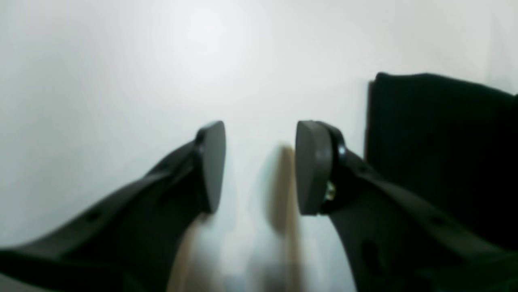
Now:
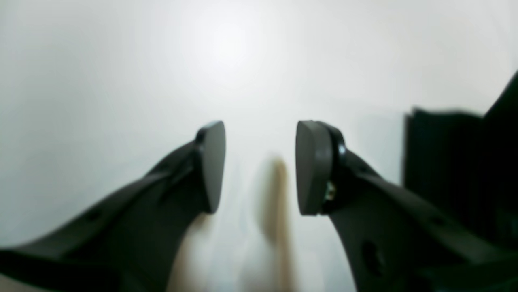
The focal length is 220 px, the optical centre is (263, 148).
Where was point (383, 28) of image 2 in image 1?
out of view
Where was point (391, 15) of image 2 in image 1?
out of view
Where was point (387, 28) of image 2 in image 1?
out of view
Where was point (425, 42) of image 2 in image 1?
out of view
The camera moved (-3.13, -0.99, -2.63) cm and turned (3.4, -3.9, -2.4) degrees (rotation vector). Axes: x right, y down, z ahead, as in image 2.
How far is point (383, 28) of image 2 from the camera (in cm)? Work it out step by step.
Match in image 1: out of view, so can't triangulate
Depth by eye ≈ 19.0 cm
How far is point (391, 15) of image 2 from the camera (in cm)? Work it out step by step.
Match in image 1: out of view, so can't triangulate
Depth by eye ≈ 19.1 cm
